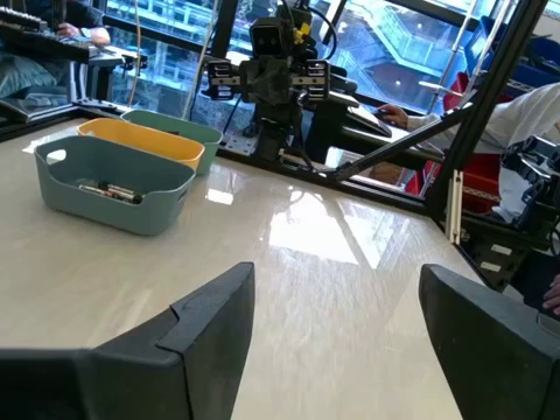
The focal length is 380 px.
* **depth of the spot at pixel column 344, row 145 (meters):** 1.10
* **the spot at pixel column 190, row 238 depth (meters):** 0.44
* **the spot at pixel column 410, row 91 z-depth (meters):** 3.03
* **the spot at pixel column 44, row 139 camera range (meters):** 0.58
